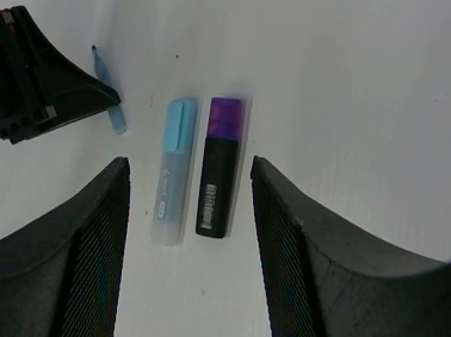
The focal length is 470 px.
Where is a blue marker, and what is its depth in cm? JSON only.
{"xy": [183, 110], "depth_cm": 37.8}
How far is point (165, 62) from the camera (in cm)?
41.9
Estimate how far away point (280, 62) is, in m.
0.35
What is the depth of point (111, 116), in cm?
43.5
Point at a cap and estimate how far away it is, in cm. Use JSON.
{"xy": [226, 116], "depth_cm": 35.3}
